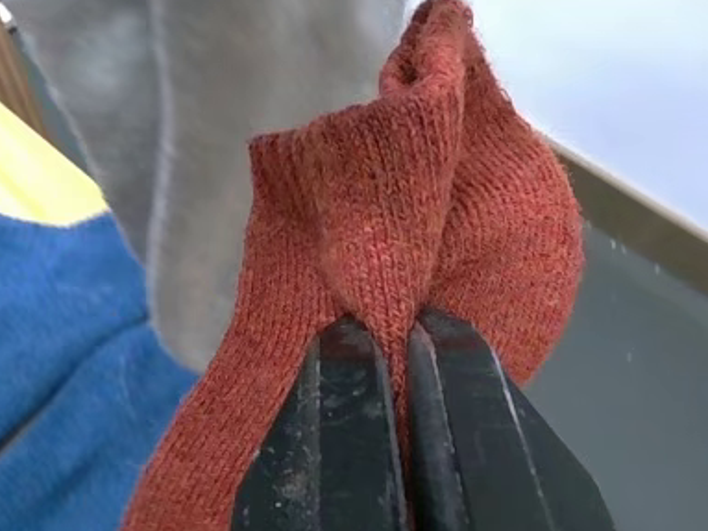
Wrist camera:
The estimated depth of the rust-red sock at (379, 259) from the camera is 4 in.
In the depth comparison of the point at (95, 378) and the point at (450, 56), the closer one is the point at (450, 56).
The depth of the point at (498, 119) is 5 in.
